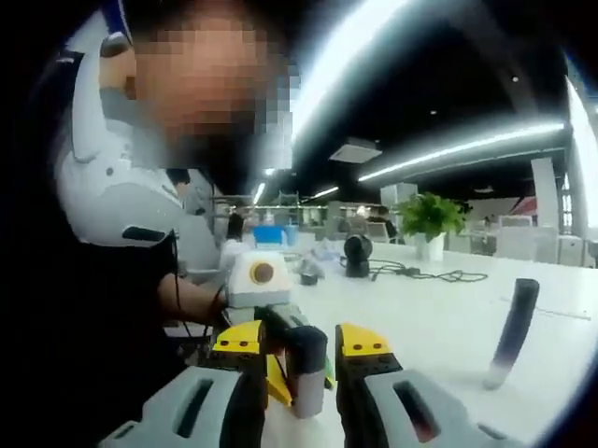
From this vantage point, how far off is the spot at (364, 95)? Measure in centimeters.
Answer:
217.0 cm or so.
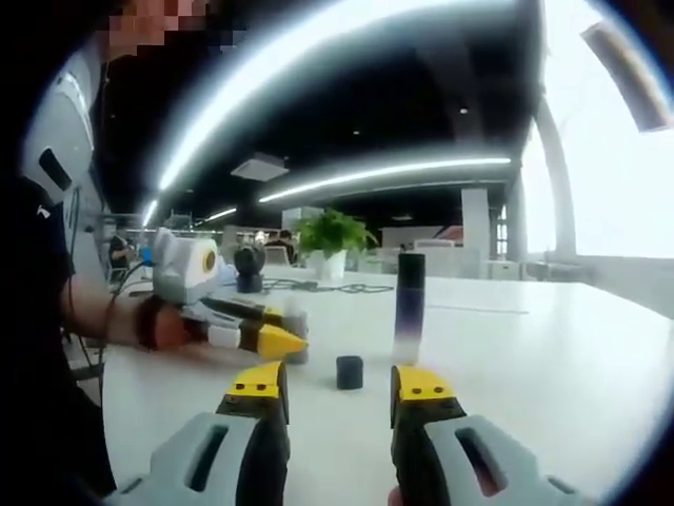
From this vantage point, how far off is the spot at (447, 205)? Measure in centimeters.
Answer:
476.0 cm or so.
